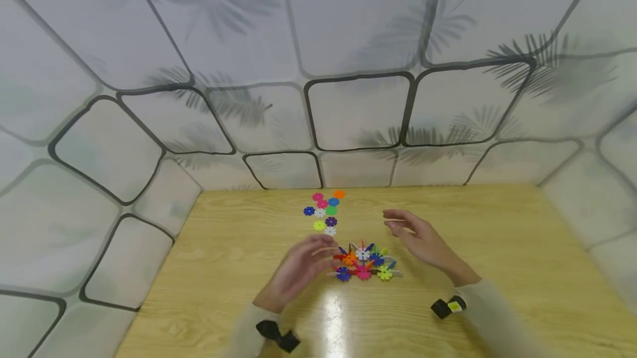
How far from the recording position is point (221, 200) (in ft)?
2.39

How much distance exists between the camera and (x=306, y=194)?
0.72 meters

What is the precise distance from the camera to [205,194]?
0.75m

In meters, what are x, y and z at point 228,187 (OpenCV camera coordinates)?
(-0.280, 0.032, 0.750)

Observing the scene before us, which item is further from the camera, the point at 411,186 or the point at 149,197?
the point at 411,186

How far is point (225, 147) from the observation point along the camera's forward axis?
57.7 cm

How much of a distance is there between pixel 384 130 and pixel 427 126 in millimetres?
87

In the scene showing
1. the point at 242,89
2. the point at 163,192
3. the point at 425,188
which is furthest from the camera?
the point at 425,188

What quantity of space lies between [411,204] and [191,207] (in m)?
0.63

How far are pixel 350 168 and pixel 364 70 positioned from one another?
0.28 meters

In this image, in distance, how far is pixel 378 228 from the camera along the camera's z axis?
0.60m

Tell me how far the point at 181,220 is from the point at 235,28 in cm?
56.1

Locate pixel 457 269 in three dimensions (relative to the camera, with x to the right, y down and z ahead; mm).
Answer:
(236, 172, 405)

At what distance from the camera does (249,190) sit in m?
0.75

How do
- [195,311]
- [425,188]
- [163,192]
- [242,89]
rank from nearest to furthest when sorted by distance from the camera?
[242,89], [195,311], [163,192], [425,188]

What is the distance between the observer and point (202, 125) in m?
0.53

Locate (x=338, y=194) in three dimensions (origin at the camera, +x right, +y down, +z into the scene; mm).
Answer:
(61, 51, 699)

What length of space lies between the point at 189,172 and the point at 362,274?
21.75 inches

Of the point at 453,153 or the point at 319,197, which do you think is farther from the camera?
the point at 319,197

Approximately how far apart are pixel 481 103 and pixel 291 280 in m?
0.49

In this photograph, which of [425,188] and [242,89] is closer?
[242,89]

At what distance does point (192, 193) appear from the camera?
2.367ft

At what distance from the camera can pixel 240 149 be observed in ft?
1.91
